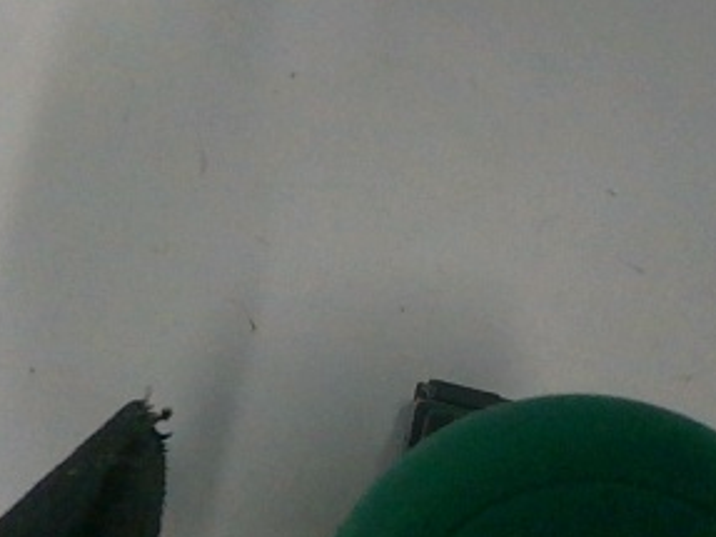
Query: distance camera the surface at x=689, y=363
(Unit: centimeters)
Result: 13.9
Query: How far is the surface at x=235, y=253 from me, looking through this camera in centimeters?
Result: 14.3
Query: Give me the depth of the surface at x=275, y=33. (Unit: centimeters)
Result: 14.8
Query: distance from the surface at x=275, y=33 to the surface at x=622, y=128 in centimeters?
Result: 5.3
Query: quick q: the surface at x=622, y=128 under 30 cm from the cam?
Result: Yep
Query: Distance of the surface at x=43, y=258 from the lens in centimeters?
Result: 14.3
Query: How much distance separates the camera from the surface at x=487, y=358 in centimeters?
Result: 13.9
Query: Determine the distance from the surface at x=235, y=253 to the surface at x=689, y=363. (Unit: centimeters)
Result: 6.5
